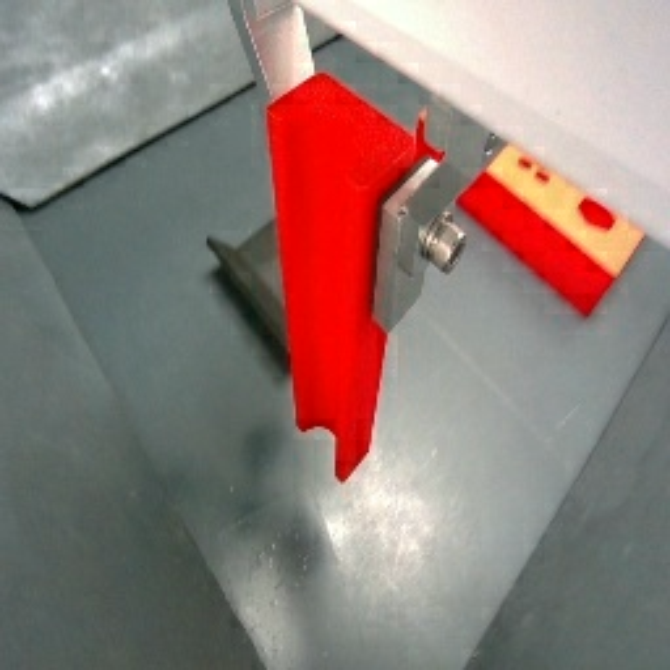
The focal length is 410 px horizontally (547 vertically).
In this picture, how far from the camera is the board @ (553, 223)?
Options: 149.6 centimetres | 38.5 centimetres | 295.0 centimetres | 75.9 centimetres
38.5 centimetres
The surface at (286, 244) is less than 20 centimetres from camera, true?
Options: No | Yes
Yes
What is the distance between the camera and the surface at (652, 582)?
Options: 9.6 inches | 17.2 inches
9.6 inches
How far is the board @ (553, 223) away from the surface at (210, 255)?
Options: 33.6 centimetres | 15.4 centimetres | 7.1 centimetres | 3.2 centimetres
33.6 centimetres
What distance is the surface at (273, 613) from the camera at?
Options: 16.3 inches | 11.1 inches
11.1 inches
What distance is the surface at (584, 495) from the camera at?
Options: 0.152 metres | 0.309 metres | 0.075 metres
0.309 metres
